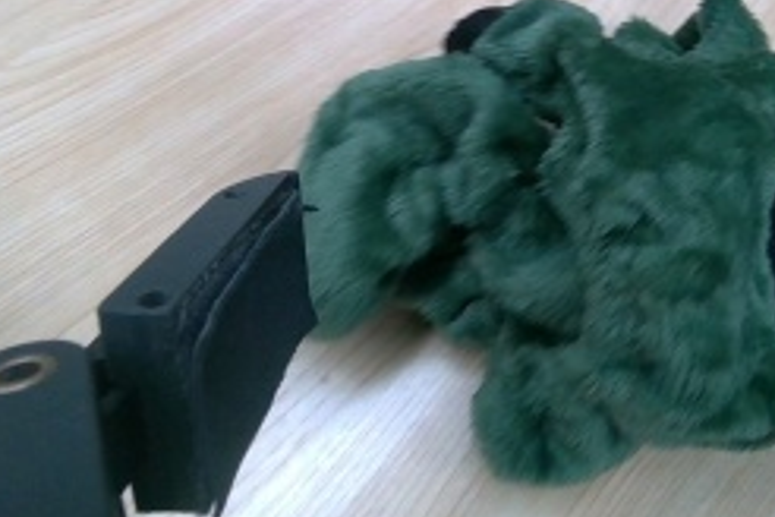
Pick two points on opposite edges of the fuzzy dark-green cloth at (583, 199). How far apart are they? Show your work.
Physical span ≈ 12.0 cm
Edge pixels: (563, 2), (611, 469)
Span in the image = √((611 - 563)² + (469 - 2)²) = 469 px
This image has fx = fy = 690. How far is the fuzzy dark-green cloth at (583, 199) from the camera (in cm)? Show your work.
Depth = focal length · physical span / span in the image = 690 · 12.0 / 469 = 17.7 cm
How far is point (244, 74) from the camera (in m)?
0.251
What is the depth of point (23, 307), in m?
0.207
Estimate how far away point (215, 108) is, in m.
0.243
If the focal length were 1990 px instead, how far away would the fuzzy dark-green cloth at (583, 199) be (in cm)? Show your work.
Depth = focal length · physical span / span in the image = 1990 · 12.0 / 469 = 50.9 cm
